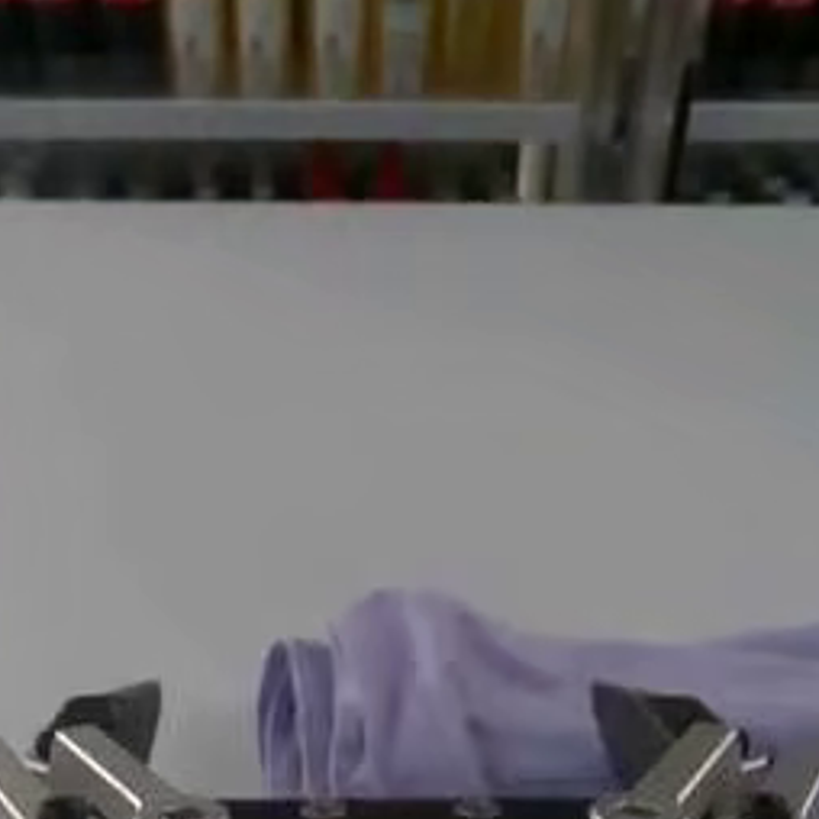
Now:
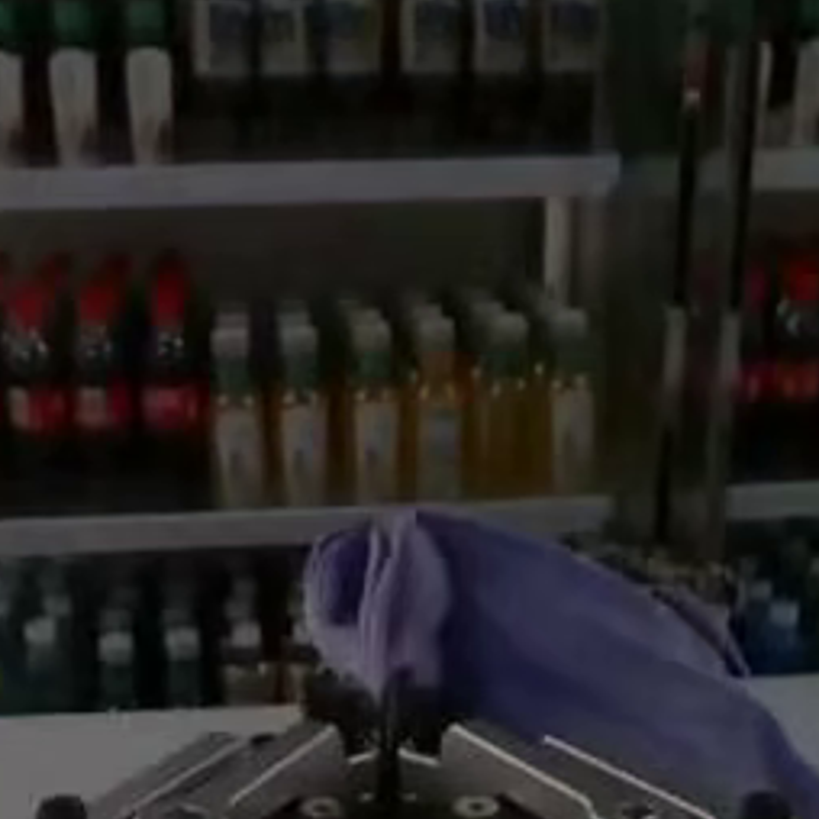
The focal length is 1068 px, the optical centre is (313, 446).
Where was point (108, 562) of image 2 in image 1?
[72, 152]
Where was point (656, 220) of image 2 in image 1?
out of view
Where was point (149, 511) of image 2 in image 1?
[103, 94]
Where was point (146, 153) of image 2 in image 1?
out of view
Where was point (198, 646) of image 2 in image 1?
hidden
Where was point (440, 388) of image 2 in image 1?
out of view
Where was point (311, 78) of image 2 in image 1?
out of view
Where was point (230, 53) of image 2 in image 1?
out of view
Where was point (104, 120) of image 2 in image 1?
out of view
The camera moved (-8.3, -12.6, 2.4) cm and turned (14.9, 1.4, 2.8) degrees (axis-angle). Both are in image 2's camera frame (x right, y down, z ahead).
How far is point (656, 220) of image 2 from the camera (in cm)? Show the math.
In image 1: out of view, so can't triangulate
Depth ≈ 104.0 cm
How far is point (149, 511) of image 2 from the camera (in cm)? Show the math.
In image 1: (103, 94)
Lens distortion: small
Corrected for the turn = (103, 94) rotated by (-14.9, -1.4, -2.8) degrees = (77, 393)
Shift in y = 393 − 511 = -118 px
Pixels from centre = 393 − 446 = -53 px
Depth = (focal length × move down − pixels from centre × move ahead) ÷ shift = (1068 × (-12.6) − (-53) × 2.4) ÷ (-118) = (-13456.8 − (-127.2)) ÷ (-118) = -13329.6 ÷ (-118) = 113.0 cm
